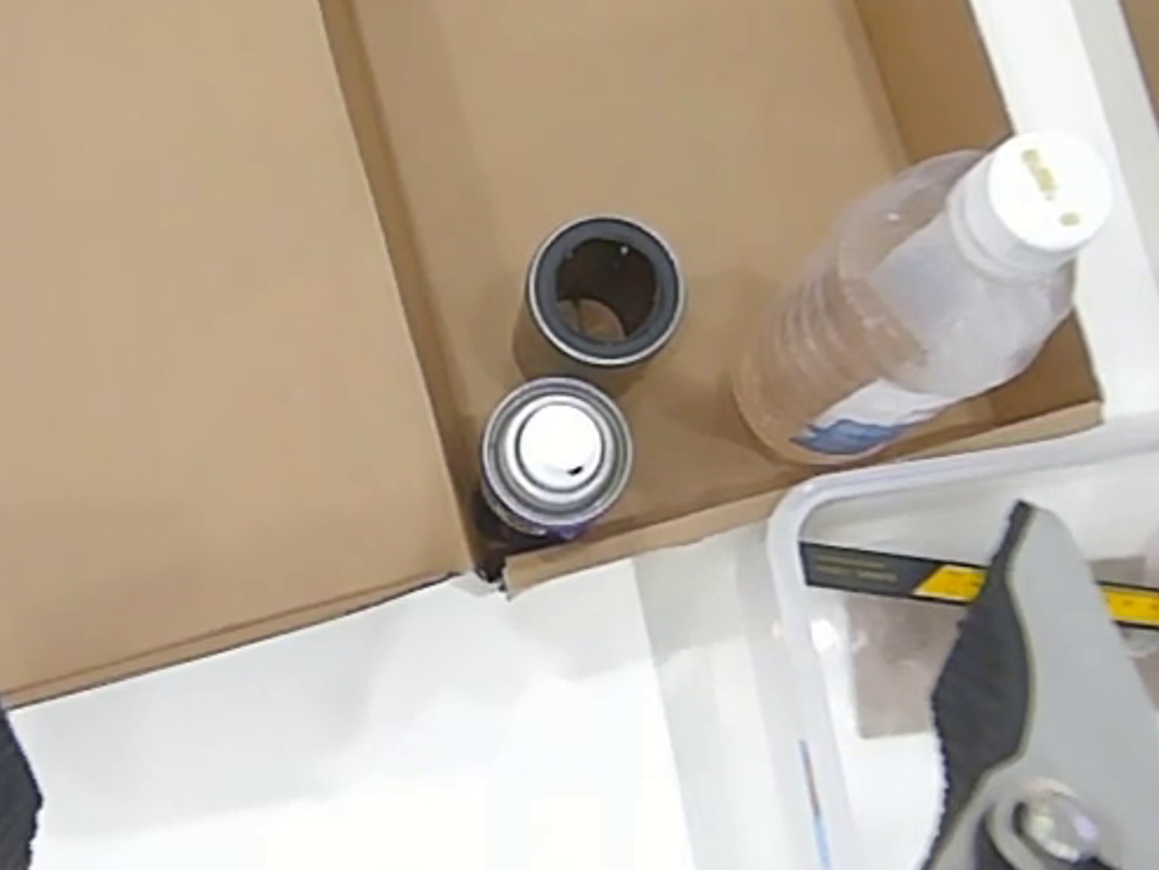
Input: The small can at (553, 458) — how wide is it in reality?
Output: 43 millimetres
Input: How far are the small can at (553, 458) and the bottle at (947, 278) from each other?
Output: 114 millimetres
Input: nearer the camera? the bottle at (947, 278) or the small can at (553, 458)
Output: The bottle
